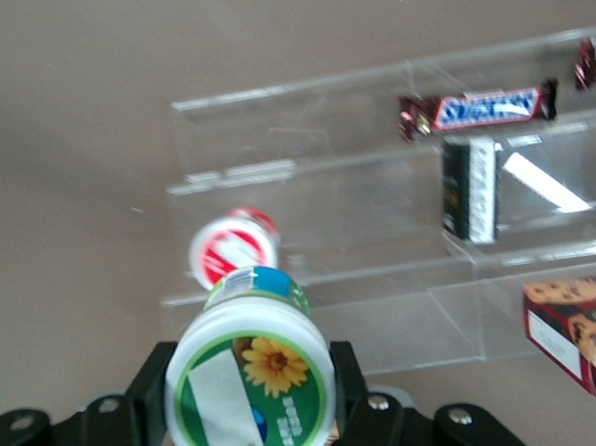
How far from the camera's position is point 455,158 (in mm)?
326

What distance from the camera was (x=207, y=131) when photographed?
450 mm

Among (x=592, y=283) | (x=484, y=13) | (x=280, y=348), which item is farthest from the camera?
(x=484, y=13)

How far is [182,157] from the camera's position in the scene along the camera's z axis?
0.455 metres

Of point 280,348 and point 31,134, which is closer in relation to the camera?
point 280,348

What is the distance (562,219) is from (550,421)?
23.5 cm

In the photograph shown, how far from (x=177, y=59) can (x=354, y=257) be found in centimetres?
26.8

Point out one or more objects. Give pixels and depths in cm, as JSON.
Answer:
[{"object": "green gum", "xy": [248, 386], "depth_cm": 13.0}]

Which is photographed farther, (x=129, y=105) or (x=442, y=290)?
(x=129, y=105)

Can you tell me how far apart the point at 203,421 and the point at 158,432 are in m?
0.013

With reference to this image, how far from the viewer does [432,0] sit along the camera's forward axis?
1.402ft

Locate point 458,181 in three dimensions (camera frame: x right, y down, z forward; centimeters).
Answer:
(11.7, -3.1, 32.3)

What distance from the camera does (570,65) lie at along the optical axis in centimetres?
43.5

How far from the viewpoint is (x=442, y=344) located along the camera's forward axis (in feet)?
1.080

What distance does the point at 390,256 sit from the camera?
383 millimetres

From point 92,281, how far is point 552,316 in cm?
43.2

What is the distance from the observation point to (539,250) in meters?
0.317

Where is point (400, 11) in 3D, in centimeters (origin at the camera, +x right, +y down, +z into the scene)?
(10.2, -21.0, 42.9)
